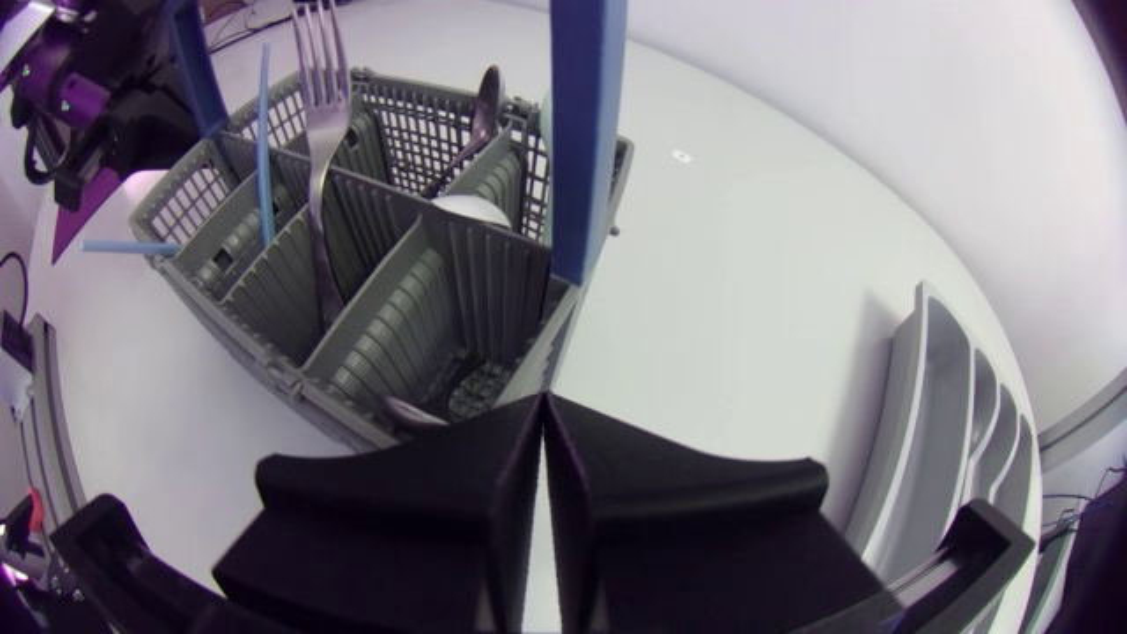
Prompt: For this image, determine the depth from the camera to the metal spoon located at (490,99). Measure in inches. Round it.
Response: 8 in

